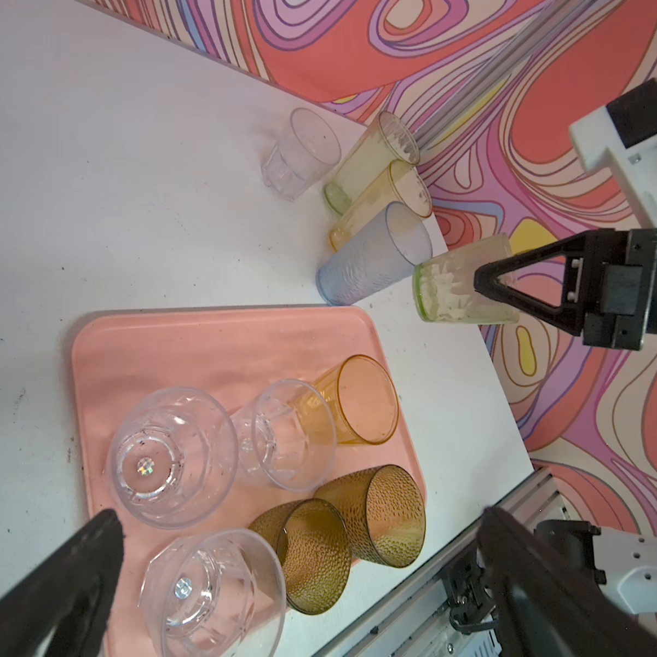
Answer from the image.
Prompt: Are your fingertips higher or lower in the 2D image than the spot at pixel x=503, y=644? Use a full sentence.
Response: In the 2D image, the fingertips appear higher than the spot at pixel x=503, y=644.

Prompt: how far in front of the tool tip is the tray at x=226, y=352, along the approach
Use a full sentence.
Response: The approach-axis offset between the TCP and the tray at x=226, y=352 is 27.0 cm.

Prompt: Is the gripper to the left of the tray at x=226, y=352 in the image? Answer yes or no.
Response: no

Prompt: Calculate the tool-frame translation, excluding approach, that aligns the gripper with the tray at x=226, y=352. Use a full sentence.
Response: The in-plane displacement from the gripper axis to the tray at x=226, y=352 amounts to 7.7 cm left and 11.3 cm down.

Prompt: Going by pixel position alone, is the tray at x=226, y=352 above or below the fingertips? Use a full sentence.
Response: In the frame, the tray at x=226, y=352 is above the fingertips.

